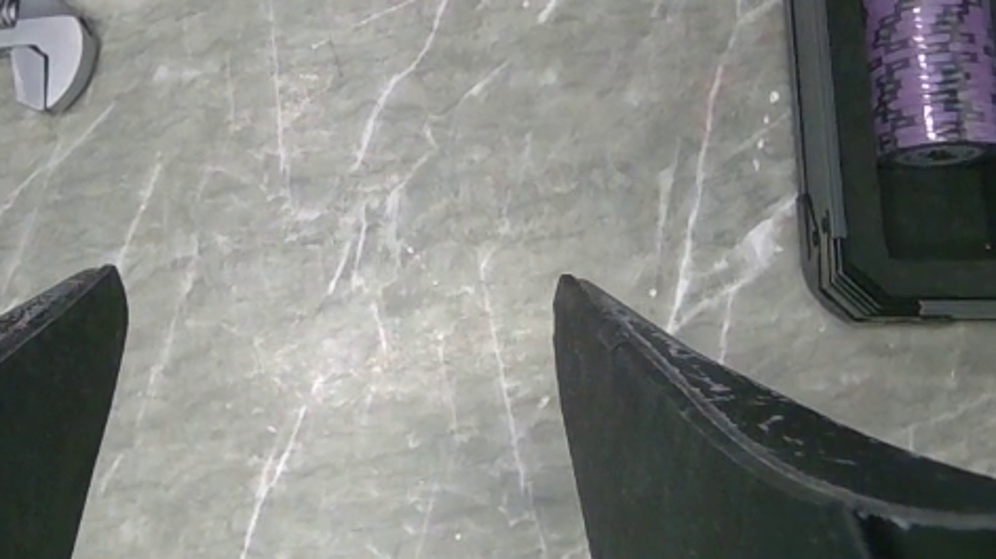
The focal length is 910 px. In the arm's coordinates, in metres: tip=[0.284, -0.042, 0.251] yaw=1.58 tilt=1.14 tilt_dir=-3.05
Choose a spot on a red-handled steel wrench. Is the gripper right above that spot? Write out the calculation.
Red-handled steel wrench: at (24, 24)
Spot straight below the gripper: (462, 370)
Gap right in the picture ≈ -0.209 m
Gap up in the picture ≈ 0.163 m
Picture right, in the arm's axes = (cos(yaw), sin(yaw)) = (cos(1.58), sin(1.58)) = (-0.009, 1.000)
Picture up, in the arm's axes = (-sin(yaw), cos(yaw)) = (-1.000, -0.009)
Move = gap right × picture right + gap up × picture up = -0.209 × (-0.009, 1.000) + 0.163 × (-1.000, -0.009) = (-0.161, -0.210) m
Target = tip + move = (0.284, -0.042) + (-0.161, -0.210) = (0.123, -0.252) m
Distance to move = √((-0.161)² + (-0.210)²) = 0.265 m
Lined up (within 0.02 m)? 0.265 ≥ 0.02, so no
